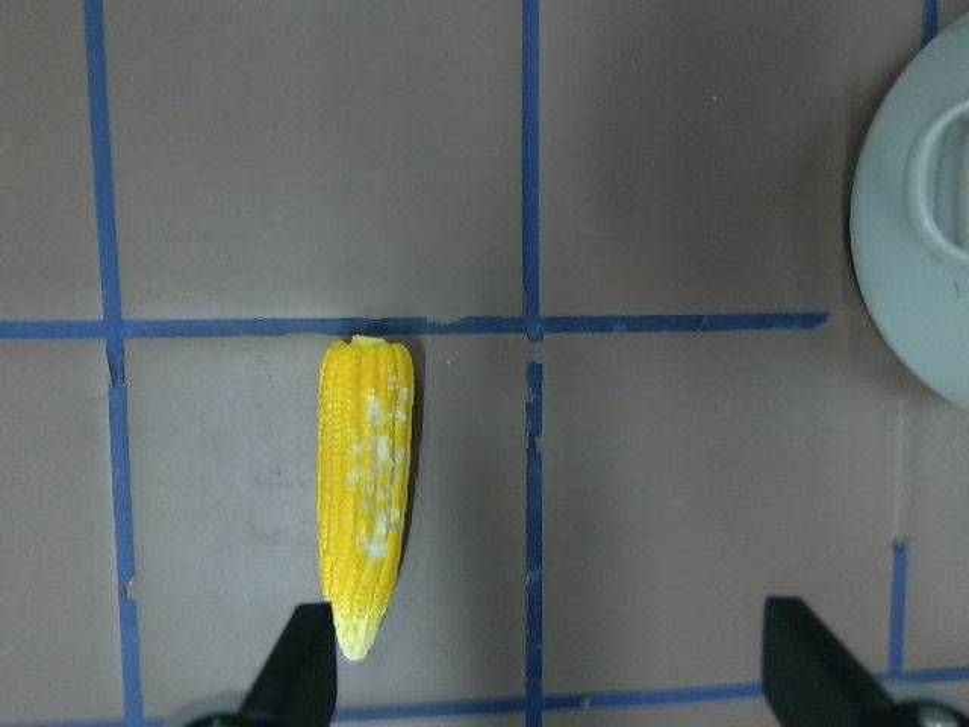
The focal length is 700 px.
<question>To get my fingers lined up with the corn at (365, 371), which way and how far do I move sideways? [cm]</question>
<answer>7.8 left</answer>
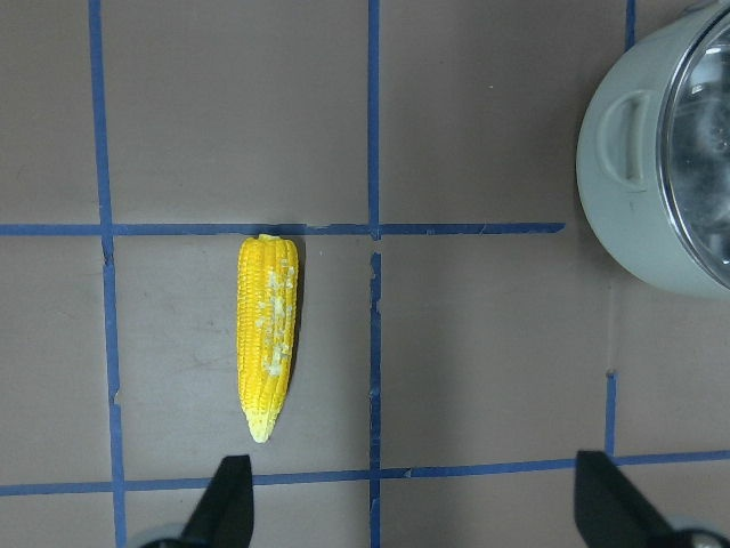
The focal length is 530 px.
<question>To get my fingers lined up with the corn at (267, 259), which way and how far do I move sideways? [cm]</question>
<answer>9.8 left</answer>
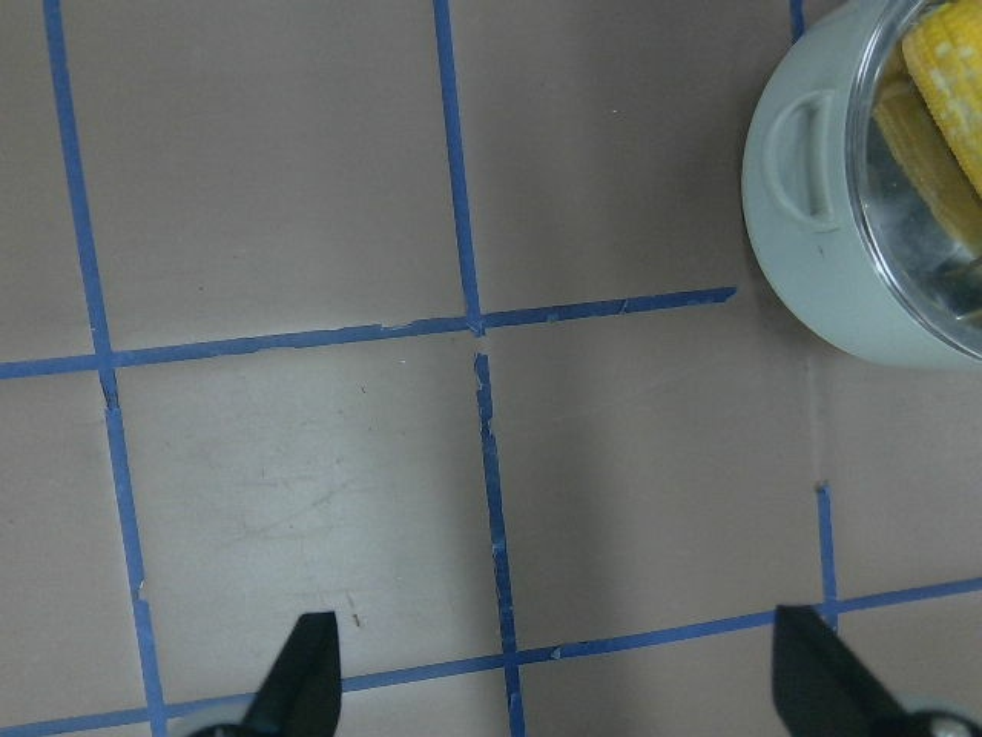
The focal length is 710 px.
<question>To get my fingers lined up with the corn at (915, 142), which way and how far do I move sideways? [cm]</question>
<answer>26.0 right</answer>
